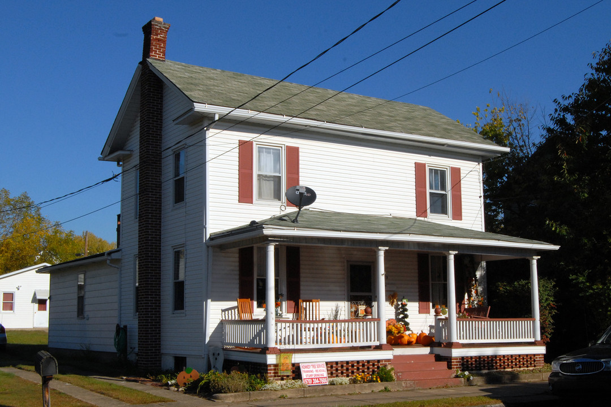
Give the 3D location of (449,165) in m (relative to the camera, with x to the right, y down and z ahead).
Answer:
(4.24, -1.13, 19.16)

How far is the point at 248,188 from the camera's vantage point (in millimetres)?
15906

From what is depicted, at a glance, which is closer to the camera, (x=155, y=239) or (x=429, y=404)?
(x=429, y=404)

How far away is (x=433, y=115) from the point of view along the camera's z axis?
72.5ft

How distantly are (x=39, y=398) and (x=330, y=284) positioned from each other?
289 inches

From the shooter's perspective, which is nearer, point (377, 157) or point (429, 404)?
point (429, 404)

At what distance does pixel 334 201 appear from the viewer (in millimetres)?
17188

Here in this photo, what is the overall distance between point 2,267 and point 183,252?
41.7 m

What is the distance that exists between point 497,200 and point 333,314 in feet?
39.4

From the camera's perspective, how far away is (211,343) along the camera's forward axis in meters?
15.0

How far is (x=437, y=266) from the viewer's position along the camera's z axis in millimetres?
18500

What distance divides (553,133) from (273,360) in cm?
1313

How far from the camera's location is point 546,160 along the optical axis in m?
21.1

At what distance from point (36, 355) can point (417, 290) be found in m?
10.7

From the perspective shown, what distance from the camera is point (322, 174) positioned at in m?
17.1

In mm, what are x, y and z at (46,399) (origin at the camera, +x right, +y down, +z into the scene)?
(-3819, 2893, 9594)

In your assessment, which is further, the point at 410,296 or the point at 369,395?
the point at 410,296

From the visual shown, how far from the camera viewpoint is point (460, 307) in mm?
18688

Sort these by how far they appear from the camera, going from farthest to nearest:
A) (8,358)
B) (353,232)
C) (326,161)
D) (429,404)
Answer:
(8,358), (326,161), (353,232), (429,404)

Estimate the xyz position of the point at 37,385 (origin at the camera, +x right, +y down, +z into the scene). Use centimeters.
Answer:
(-584, 398, 1418)

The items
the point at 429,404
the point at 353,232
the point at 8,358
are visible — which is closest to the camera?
the point at 429,404

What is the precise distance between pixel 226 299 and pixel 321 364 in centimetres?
290

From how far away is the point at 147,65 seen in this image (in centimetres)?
1816
